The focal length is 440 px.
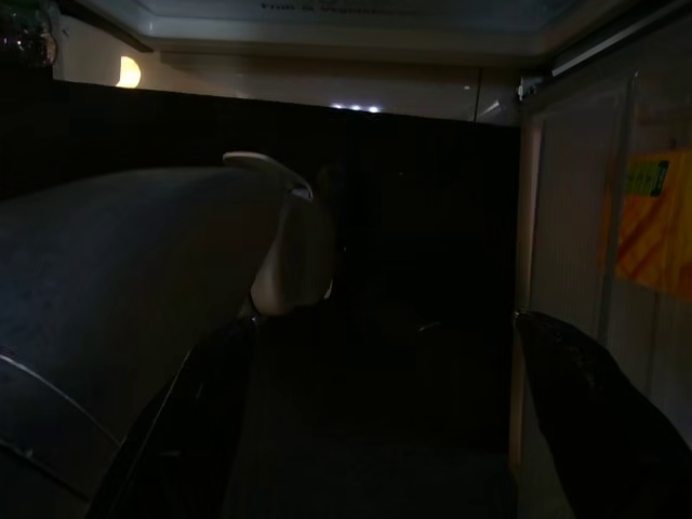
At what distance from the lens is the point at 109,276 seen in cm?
10.0

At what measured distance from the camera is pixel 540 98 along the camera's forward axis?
0.387 metres

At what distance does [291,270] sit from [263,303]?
2.7cm

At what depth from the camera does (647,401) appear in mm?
73

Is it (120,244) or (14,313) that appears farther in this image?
(120,244)

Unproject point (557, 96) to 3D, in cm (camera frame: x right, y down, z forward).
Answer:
(16.9, -12.7, 34.7)

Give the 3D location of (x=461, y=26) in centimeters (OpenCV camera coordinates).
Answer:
(10.0, -19.9, 37.7)

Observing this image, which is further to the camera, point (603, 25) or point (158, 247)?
point (603, 25)

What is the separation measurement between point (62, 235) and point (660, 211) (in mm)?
222

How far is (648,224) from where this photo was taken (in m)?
0.198

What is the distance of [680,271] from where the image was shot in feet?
0.578

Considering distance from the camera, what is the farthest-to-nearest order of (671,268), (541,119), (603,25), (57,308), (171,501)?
1. (541,119)
2. (603,25)
3. (671,268)
4. (57,308)
5. (171,501)

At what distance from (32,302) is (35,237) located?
0.059 ft

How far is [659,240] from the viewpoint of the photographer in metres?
0.189

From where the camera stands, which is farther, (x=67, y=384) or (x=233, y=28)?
(x=233, y=28)

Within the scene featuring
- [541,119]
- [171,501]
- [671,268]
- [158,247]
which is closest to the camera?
[171,501]

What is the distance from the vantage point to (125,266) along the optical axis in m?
0.104

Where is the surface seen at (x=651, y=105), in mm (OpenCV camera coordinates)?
(155, -76, 219)

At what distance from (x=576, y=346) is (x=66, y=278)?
0.107 metres

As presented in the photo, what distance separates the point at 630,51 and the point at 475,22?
15.6cm

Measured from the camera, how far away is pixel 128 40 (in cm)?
44.0

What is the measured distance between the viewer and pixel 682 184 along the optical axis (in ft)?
0.584
